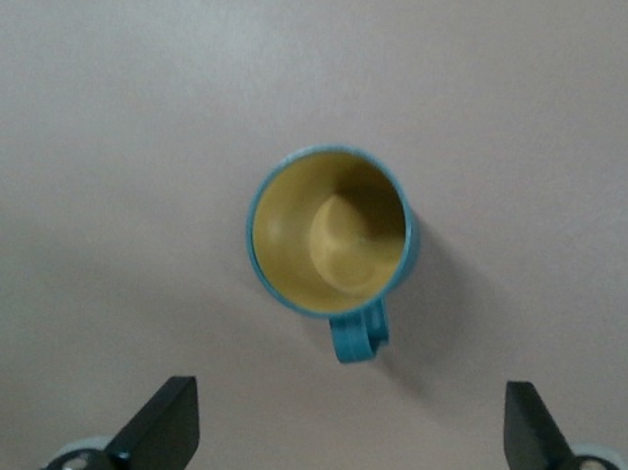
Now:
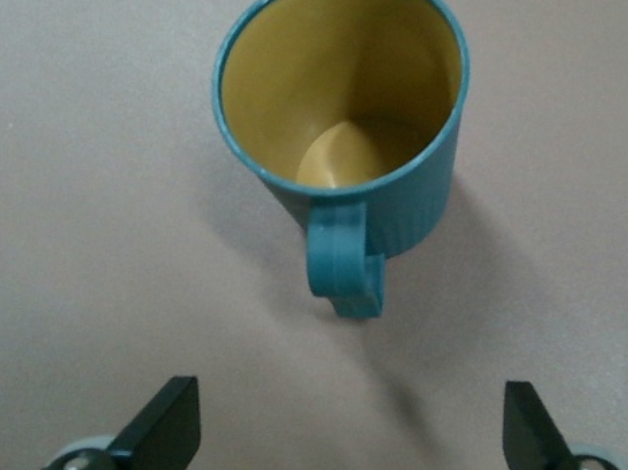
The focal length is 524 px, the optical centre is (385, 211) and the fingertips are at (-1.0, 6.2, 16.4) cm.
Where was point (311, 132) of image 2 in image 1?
[311, 214]
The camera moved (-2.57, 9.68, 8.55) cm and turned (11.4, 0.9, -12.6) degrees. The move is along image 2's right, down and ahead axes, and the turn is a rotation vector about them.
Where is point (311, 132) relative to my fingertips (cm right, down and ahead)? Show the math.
In image 1: (311, 214)
Lens distortion: small
Without the rotation = (311, 214) rotated by (-11.4, -0.9, 12.6) degrees = (291, 301)
Parallax in y = 301 - 132 = 169 px
Pixels from centre = 301 - 211 = 90 px
Depth = (focal length × move down - pixels from centre × move ahead) / parallax = (524 × 9.68 - 90 × 8.55) / 169 = (5072.32 - 769.5) / 169 = 4302.82 / 169 = 25.5 cm
Right of the camera = (x - centre x) × depth / focal length = (311 - 385) × 25.5 / 524 = -3.6 cm
Down from the camera = (y - centre y) × depth / focal length = (132 - 211) × 25.5 / 524 = -3.8 cm
From the fingertips = (right, down, depth) - fingertips = (-3.6, -3.8, 25.5) - (-1.0, 6.2, 16.4) = (-2.6, -10.0, 9.1) cm
Between the fingers? no
